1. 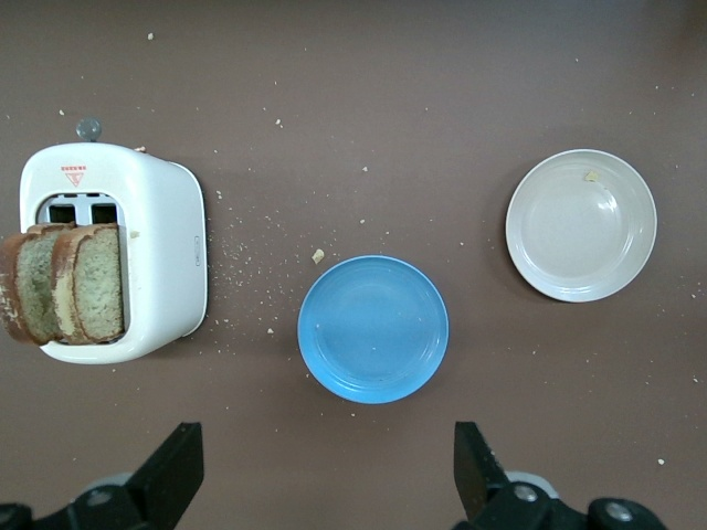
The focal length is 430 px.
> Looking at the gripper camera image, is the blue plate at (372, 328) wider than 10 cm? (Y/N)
Y
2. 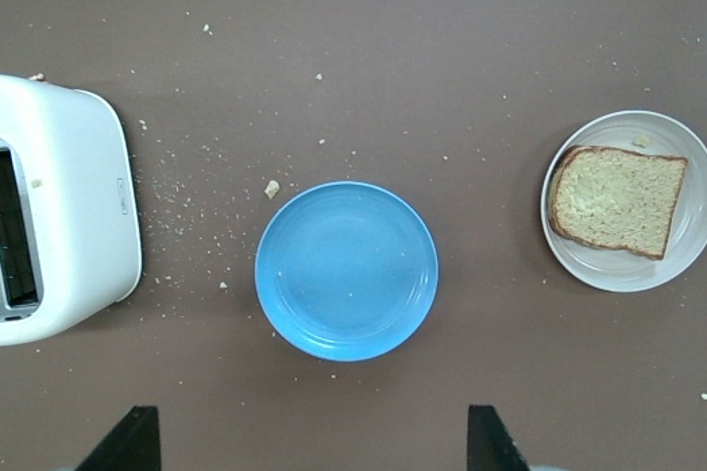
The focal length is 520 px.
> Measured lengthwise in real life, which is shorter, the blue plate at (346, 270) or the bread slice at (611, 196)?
the bread slice
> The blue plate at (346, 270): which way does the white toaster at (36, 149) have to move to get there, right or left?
right
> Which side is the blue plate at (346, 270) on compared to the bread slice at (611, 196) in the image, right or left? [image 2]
left
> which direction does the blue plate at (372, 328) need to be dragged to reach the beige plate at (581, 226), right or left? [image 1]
right
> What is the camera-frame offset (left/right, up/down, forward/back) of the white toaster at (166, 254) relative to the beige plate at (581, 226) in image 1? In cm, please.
50.1 cm to the left, 4.3 cm down, 12.2 cm back
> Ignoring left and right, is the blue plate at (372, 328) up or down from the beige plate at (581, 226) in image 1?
down
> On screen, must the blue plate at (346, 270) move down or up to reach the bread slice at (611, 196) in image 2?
up
